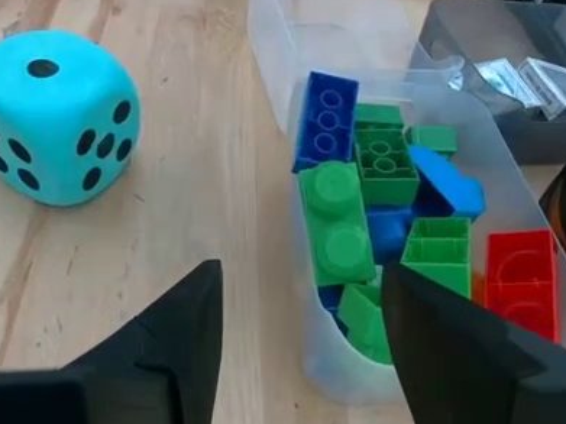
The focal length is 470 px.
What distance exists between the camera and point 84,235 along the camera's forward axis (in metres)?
0.29

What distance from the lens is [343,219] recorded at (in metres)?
0.24

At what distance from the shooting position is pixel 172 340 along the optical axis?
6.8 centimetres

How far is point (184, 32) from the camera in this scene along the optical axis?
445 millimetres

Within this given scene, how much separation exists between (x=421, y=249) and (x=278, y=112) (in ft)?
0.62

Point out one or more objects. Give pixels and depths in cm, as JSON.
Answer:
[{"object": "cyan dotted cube", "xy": [47, 120], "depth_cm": 24.6}]

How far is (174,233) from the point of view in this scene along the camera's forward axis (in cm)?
31.0

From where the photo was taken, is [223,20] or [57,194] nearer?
[57,194]

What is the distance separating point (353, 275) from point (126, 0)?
1.248ft

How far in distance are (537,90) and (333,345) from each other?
32.8 cm

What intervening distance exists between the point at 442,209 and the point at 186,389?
0.782 ft

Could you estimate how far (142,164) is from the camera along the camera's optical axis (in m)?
0.34

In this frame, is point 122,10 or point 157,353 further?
point 122,10

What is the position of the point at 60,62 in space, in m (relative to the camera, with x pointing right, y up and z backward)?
(-0.130, 0.087, -0.265)

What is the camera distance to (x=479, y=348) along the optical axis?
0.07 metres

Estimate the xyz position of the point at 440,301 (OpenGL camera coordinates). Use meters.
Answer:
(0.028, -0.016, -0.084)

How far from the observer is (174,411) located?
6.5cm

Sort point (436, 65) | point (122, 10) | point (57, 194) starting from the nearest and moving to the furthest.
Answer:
point (57, 194) < point (436, 65) < point (122, 10)
